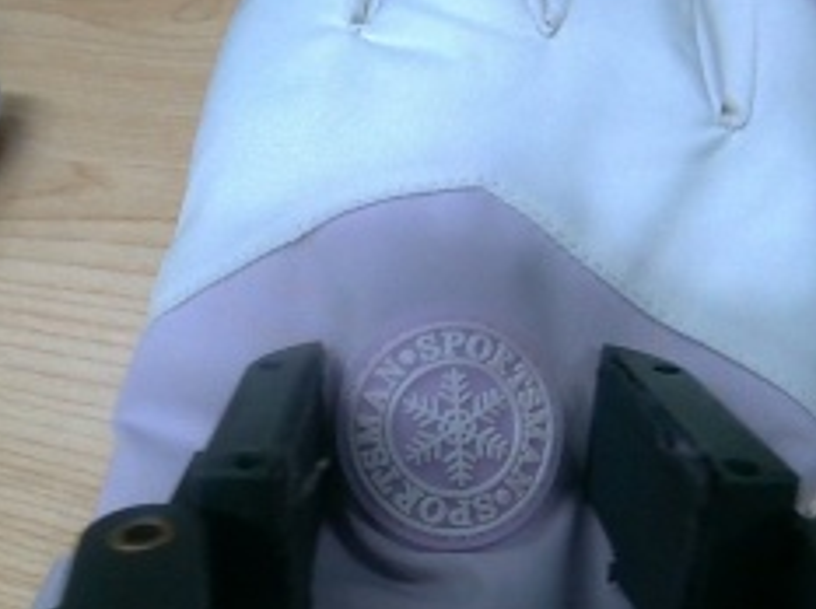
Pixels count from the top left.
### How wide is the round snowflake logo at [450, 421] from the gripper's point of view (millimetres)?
24 mm

